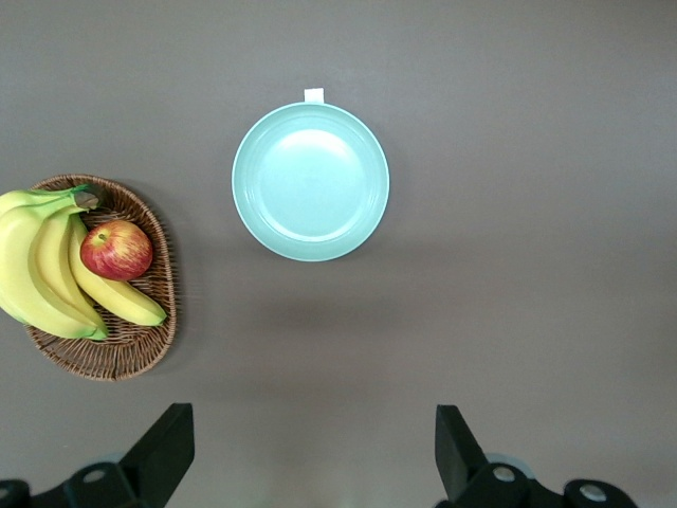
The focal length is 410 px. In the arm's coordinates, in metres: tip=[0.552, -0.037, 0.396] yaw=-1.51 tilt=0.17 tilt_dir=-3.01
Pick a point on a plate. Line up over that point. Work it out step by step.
Plate: pixel (311, 180)
Spot straight below the gripper: (330, 229)
Gap right in the image ≈ -0.022 m
Gap up in the image ≈ 0.064 m
Image right, in the arm's axes = (cos(yaw), sin(yaw)) = (cos(-1.51), sin(-1.51)) = (0.061, -0.998)
Image up, in the arm's axes = (-sin(yaw), cos(yaw)) = (0.998, 0.061)
Move = gap right * image right + gap up * image up = -0.022 * (0.061, -0.998) + 0.064 * (0.998, 0.061) = (0.063, 0.026) m
Goal = tip + move = (0.552, -0.037) + (0.063, 0.026) = (0.615, -0.011) m
Length of the move = sqrt(0.063^2 + 0.026^2) = 0.068 m
Lined up before the move (within 0.02 m)? 0.068 >= 0.02, so no
